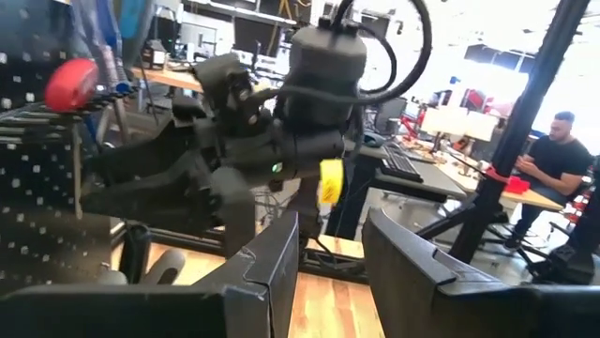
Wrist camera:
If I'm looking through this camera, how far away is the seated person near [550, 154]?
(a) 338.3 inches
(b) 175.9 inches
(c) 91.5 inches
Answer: (c) 91.5 inches
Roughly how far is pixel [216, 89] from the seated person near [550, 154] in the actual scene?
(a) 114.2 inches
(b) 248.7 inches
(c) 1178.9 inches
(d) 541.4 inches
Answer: (a) 114.2 inches
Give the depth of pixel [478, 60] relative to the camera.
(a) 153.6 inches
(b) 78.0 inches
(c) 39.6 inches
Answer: (a) 153.6 inches
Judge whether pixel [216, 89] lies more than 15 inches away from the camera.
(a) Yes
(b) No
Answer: (b) No
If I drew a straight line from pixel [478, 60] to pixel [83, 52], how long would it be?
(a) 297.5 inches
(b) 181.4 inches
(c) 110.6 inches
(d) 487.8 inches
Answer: (b) 181.4 inches
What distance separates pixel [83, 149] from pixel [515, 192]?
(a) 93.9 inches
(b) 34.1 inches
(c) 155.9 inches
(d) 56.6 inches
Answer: (a) 93.9 inches
